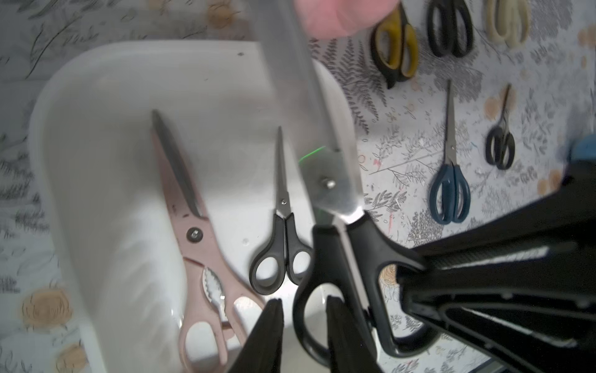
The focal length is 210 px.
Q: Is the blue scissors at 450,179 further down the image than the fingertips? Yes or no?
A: No.
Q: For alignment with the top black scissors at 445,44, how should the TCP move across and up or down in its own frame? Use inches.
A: Right: 7.0 inches, then up: 4.7 inches.
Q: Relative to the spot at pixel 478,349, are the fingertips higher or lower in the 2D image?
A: Higher.
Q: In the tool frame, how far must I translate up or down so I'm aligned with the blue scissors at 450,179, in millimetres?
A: Down: 25 millimetres.
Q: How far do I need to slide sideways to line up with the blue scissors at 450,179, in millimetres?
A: Right: 191 millimetres.
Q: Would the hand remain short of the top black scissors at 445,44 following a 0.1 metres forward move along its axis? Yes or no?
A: Yes.
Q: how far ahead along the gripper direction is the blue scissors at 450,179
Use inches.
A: 7.2 inches.
